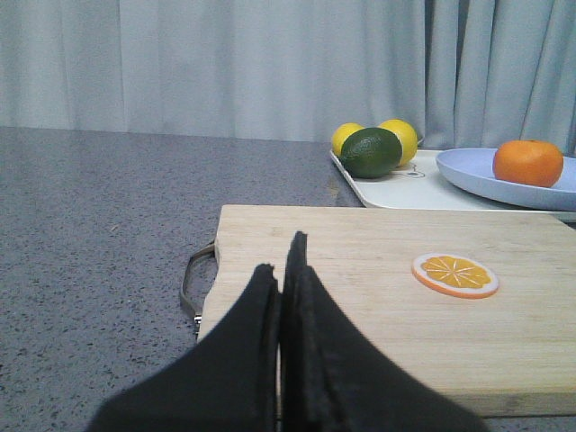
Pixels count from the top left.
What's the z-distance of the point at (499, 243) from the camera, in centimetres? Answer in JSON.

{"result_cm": 37.3}

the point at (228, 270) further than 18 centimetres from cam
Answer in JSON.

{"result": true}

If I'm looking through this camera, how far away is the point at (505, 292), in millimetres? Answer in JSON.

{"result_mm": 297}

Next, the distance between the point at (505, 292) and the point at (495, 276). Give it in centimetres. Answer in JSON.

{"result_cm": 1.5}

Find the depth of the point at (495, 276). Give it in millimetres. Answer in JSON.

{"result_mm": 309}

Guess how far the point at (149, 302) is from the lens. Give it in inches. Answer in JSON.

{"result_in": 11.3}

